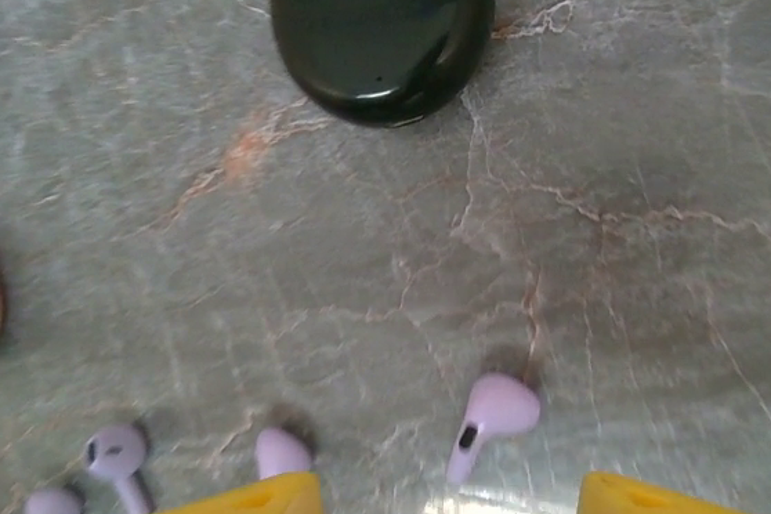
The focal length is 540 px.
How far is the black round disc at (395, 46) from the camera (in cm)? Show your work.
Physical span: about 4.5 cm
Opposite edges: (278, 46), (485, 46)
Span in pixels = 485 - 278 = 207 px
Depth = focal length * physical span / span in pixels = 540 * 4.5 / 207 = 11.7 cm
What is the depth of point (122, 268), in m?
0.160
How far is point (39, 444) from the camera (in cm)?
18.1
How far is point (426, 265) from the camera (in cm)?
13.3
